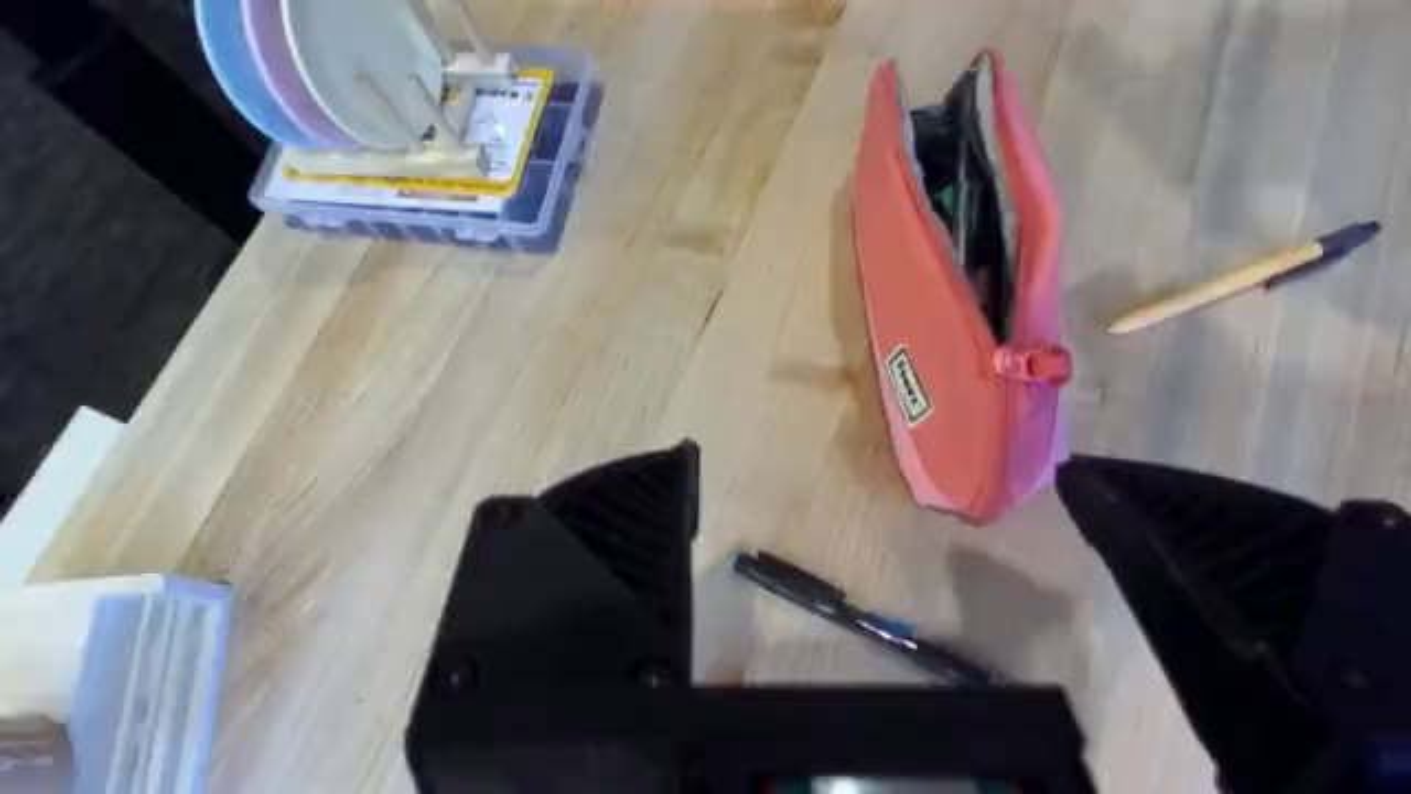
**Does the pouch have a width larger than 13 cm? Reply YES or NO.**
NO

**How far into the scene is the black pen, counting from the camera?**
39.3 cm

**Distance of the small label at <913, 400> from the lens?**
38.4 cm

